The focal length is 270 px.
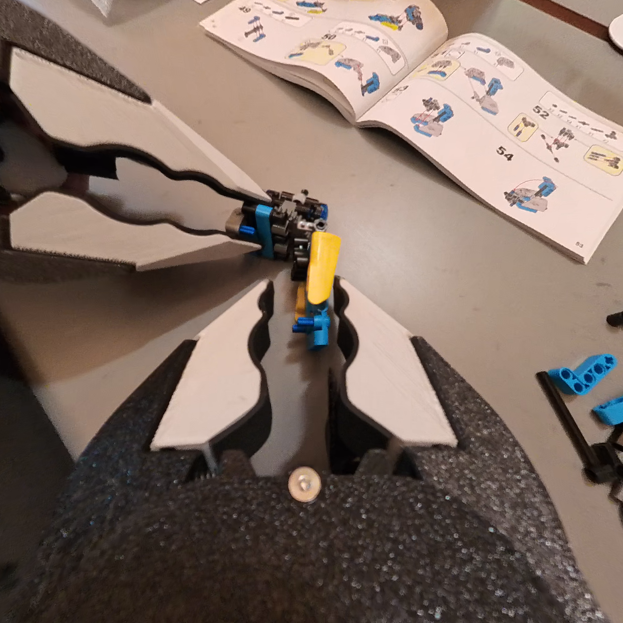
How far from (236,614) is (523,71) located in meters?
0.340

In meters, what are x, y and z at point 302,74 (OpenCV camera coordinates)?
(-0.007, -0.185, 0.212)

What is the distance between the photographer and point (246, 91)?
22.5 centimetres

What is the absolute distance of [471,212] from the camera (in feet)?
0.617

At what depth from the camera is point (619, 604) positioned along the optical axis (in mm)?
123

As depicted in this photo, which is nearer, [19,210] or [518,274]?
[19,210]

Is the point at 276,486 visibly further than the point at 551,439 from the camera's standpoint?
No

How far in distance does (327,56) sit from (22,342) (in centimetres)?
28.3

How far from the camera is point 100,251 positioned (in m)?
0.115

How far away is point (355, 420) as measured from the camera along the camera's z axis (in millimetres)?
70

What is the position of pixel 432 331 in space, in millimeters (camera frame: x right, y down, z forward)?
(72, 12, 162)

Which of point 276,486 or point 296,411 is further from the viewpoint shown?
point 296,411

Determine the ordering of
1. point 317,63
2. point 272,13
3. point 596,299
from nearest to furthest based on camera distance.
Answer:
point 596,299 < point 317,63 < point 272,13

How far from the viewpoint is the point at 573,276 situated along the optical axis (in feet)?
0.567

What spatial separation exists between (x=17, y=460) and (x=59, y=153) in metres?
0.141

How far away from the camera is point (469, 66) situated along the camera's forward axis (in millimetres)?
211

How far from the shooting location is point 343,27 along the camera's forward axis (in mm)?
220

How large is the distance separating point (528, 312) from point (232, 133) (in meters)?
0.241

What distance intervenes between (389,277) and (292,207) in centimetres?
7.3

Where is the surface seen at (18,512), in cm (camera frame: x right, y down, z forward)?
(-12.8, 8.8, 11.8)

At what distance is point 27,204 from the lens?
101mm

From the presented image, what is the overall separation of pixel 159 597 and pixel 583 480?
0.191 metres

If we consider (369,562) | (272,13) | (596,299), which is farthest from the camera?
(272,13)
